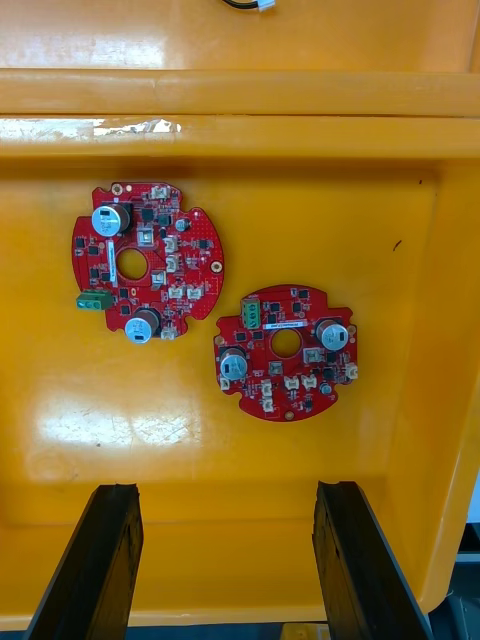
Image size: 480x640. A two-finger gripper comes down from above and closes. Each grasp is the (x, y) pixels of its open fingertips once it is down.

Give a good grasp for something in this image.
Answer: [[314, 422], [330, 300]]

